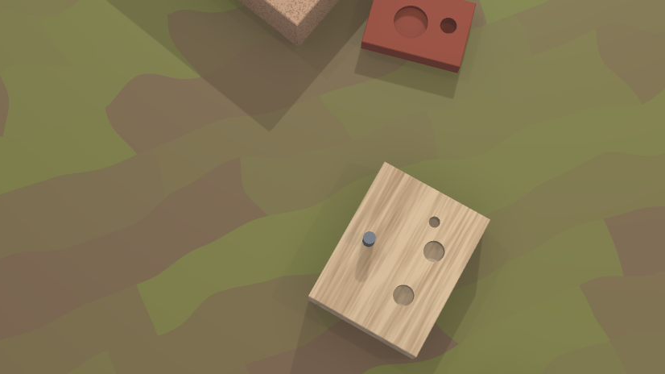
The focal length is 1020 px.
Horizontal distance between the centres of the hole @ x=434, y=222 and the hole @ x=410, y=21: 14.7 centimetres
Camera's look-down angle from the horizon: 78 deg
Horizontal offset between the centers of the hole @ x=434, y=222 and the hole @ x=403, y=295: 5.3 centimetres
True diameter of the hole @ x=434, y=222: 0.8 centimetres
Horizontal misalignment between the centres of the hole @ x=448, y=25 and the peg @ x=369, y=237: 16.8 centimetres
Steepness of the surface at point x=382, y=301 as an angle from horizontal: 0 deg
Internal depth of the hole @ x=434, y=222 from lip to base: 0.9 centimetres
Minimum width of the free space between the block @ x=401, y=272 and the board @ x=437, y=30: 8.4 centimetres
